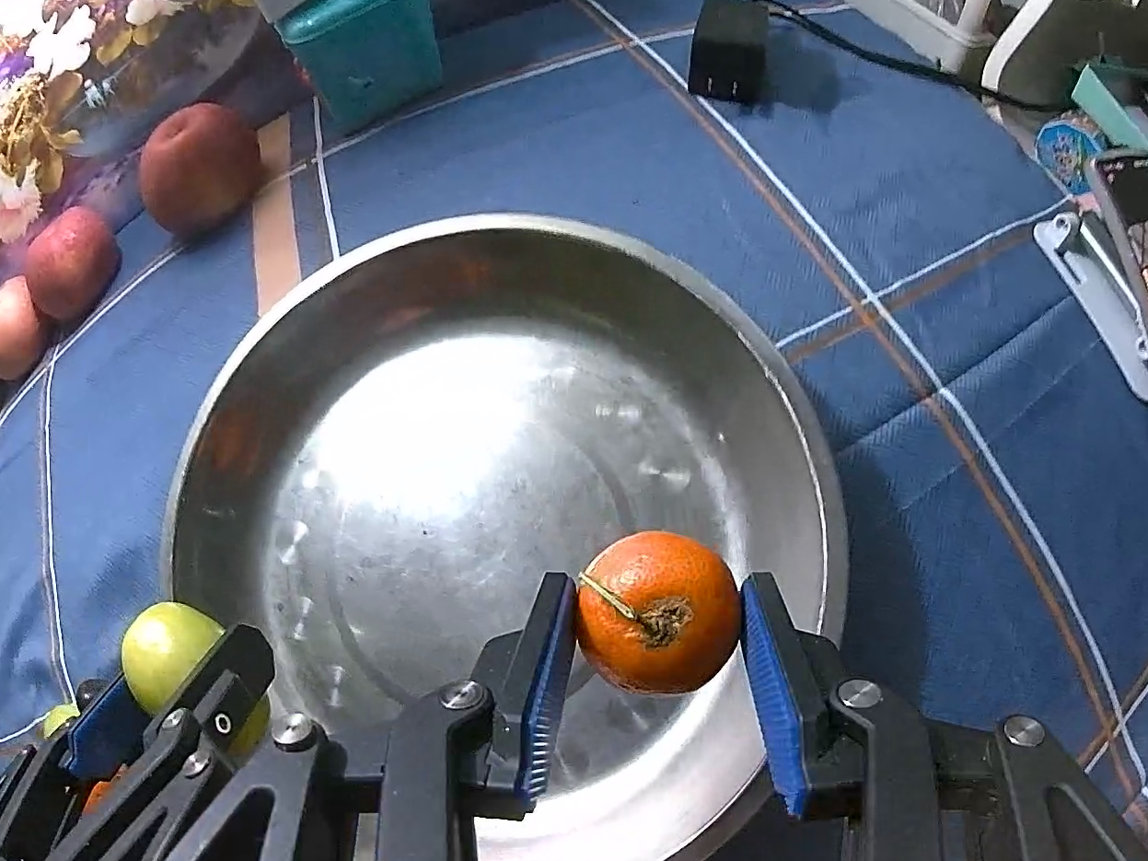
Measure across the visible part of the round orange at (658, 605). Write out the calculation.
Actual span ≈ 3.4 cm
Edges: (658, 531), (658, 692)
Span in the image = 692 - 531 = 161 px
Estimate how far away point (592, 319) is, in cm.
20.2
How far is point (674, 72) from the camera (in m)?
0.27
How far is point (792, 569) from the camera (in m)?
0.16
